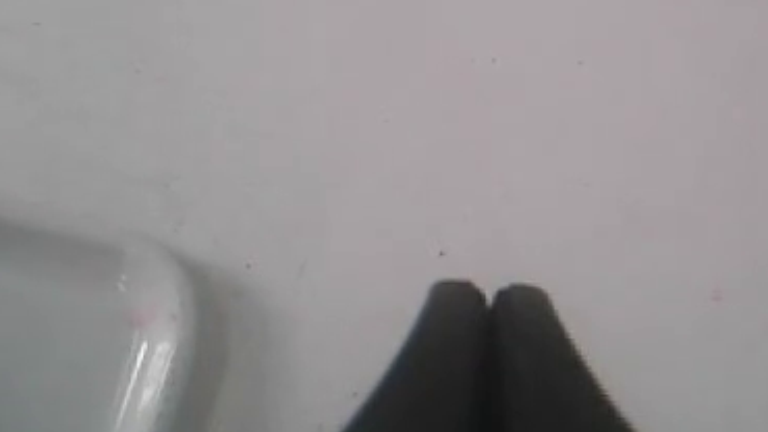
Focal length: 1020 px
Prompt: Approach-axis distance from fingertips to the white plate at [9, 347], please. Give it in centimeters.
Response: 15.5 centimeters

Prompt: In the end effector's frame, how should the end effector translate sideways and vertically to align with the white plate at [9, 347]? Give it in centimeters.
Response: 13.7 centimeters left; 10.1 centimeters down

